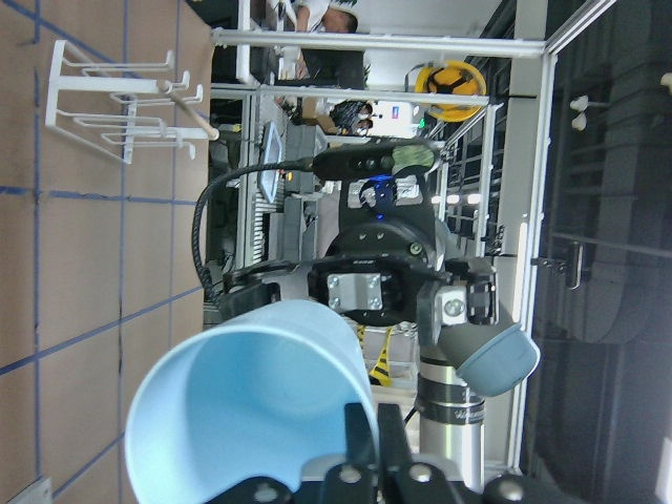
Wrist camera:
Quick one: depth of the point at (108, 464)? Give it in cm. A rough figure will do. The point at (108, 464) sits about 94 cm away.
Please tell me whether the point at (180, 55) or the point at (123, 435) is farther from the camera. Farther: the point at (180, 55)
How much farther from the viewer is the point at (127, 261) than the point at (251, 421)? Give it in cm. A rough figure will do. I'd say 76 cm.
Who's closer to the camera, the point at (72, 358) or the point at (130, 271)? That's the point at (72, 358).
Between the point at (251, 421) and the point at (127, 261), how far is it? Give it in cm. A rough figure will do. Approximately 85 cm.
